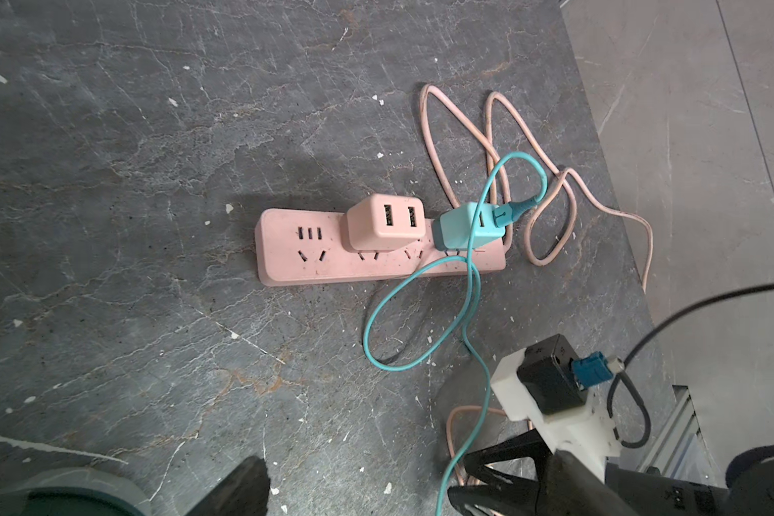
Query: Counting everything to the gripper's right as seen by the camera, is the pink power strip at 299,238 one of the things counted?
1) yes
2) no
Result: 2
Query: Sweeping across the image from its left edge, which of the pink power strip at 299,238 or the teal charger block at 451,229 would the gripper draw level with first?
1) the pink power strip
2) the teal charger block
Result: 1
